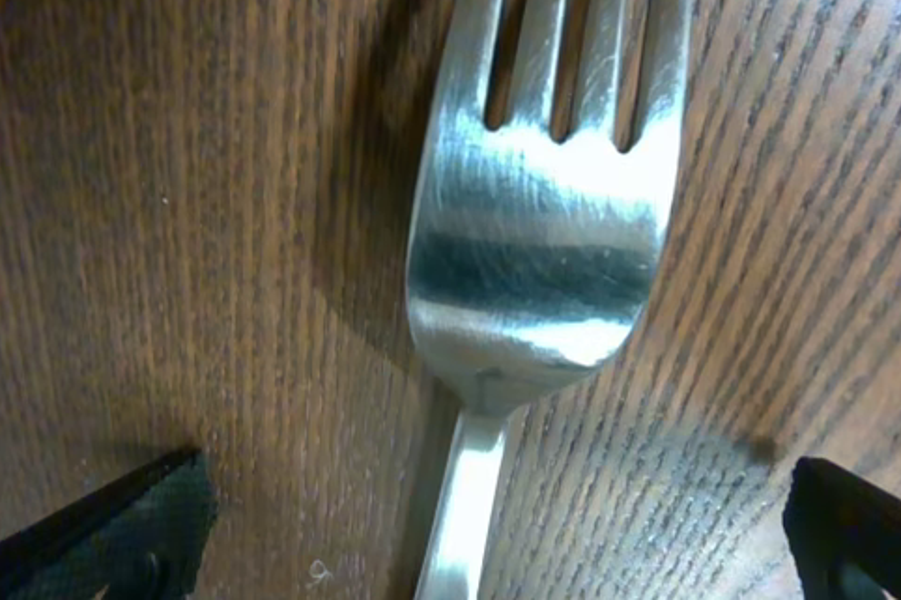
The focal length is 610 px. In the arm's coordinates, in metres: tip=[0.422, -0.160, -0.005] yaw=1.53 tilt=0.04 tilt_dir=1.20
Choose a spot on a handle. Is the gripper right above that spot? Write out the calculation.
Handle: pixel (451, 572)
Where the gripper would land: (492, 483)
Offset right in the picture ≈ -0.006 m
Offset up in the picture ≈ -0.020 m
Picture right, in the arm's axes = (cos(yaw), sin(yaw)) = (cos(1.53), sin(1.53)) = (0.041, 0.999)
Picture up, in the arm's axes = (-sin(yaw), cos(yaw)) = (-0.999, 0.041)
Move = offset right × picture right + offset up × picture up = -0.006 × (0.041, 0.999) + (-0.020) × (-0.999, 0.041) = (0.020, -0.007) m
Goal = tip + move = (0.422, -0.160) + (0.020, -0.007) = (0.442, -0.167) m
Length of the move = √(0.020² + (-0.007)²) = 0.021 m
Lined up (within 0.02 m)? 0.021 ≥ 0.02, so no
